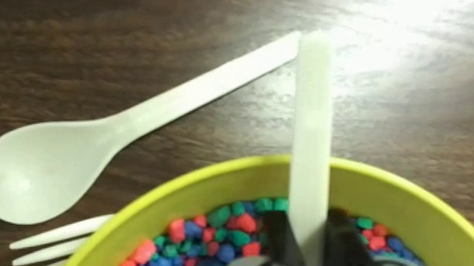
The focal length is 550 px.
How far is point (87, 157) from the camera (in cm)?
21.7
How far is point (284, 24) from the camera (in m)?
0.239
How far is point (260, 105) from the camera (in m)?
0.237
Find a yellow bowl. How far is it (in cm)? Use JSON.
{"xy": [370, 191], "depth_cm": 18.6}
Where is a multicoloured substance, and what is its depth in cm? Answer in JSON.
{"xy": [206, 240], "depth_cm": 19.2}
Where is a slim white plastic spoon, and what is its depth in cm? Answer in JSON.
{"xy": [313, 74], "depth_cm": 15.9}
